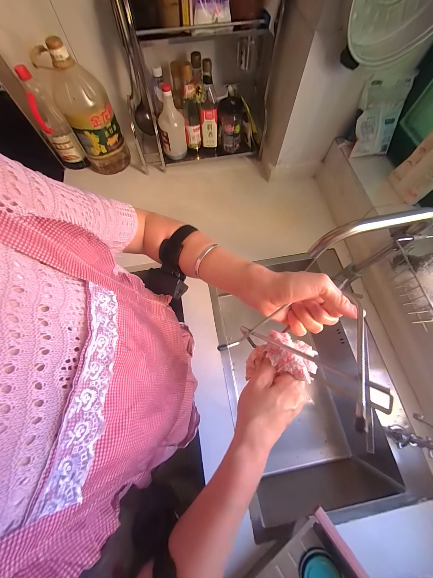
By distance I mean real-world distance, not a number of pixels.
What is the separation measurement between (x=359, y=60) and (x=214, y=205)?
0.548 m

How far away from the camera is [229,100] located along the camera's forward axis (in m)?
0.727

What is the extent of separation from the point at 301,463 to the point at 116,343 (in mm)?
775

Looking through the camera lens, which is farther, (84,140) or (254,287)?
(84,140)

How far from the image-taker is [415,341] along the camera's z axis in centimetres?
55.2

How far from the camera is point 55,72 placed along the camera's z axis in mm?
582

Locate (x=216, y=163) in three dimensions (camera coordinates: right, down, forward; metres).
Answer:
(0.001, -0.505, 0.853)

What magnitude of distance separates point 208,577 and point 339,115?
3.271 ft

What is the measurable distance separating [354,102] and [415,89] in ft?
0.551

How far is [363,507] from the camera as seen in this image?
48.9 cm

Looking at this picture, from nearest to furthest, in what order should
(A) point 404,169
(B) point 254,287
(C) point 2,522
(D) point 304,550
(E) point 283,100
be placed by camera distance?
(C) point 2,522, (B) point 254,287, (D) point 304,550, (A) point 404,169, (E) point 283,100

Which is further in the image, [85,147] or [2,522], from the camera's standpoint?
[85,147]

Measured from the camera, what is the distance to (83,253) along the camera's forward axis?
23.3cm

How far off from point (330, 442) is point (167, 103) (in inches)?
47.73

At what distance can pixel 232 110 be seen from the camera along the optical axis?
2.390ft

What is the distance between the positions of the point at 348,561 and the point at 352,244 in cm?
74.3

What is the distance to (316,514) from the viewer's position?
437mm

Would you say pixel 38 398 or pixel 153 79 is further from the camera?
pixel 153 79

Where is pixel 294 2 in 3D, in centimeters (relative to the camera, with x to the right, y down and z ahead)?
(20.6, -75.4, 56.0)

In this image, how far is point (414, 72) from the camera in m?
0.567

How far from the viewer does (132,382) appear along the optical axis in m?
0.235

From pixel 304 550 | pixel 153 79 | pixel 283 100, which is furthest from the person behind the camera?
pixel 283 100

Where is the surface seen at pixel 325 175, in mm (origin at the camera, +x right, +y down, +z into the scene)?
(390, -405, 760)
